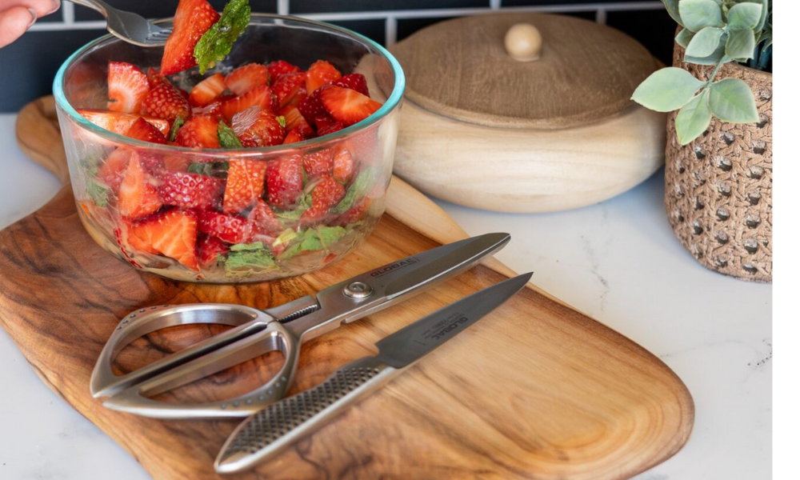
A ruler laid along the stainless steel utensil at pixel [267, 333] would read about 9 in.
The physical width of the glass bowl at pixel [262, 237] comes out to 7 in.
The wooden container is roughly 6 in across.
